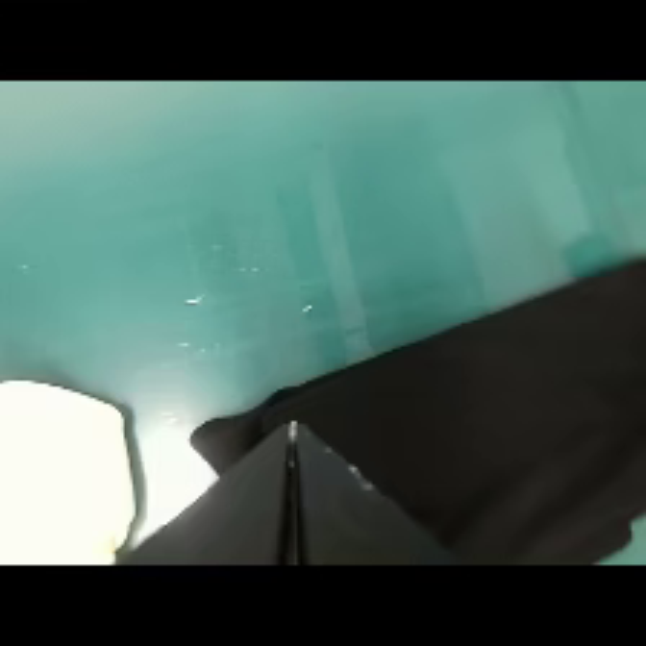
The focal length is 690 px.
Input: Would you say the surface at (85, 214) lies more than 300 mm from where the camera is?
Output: yes
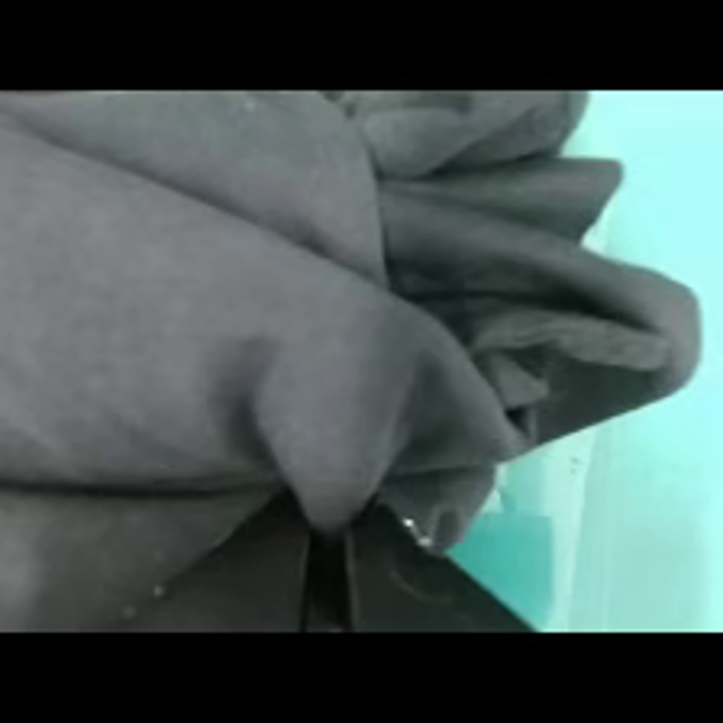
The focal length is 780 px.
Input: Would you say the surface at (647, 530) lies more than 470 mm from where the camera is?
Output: no
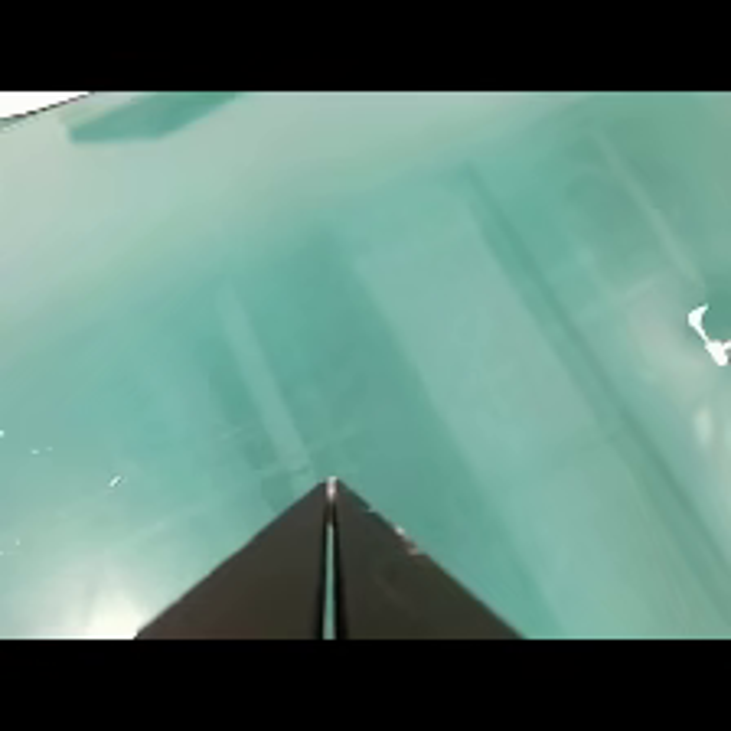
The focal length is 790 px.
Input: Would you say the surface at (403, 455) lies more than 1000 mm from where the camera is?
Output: no
